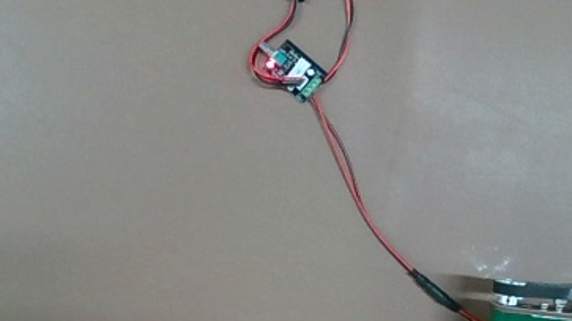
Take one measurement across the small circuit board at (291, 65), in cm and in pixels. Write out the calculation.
Real size ≈ 5.0 cm
Opposite edges: (276, 50), (315, 89)
Size in pixels = √((315 − 276)² + (89 − 50)²) = 55 px
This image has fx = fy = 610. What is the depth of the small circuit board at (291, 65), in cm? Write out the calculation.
Distance = focal length × real size ÷ size in pixels = 610 × 5.0 ÷ 55 = 55.5 cm
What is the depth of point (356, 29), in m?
0.562
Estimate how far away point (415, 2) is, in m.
0.563
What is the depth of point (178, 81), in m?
0.559
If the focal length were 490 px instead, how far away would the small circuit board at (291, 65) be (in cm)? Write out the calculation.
Distance = focal length × real size ÷ size in pixels = 490 × 5.0 ÷ 55 = 44.5 cm
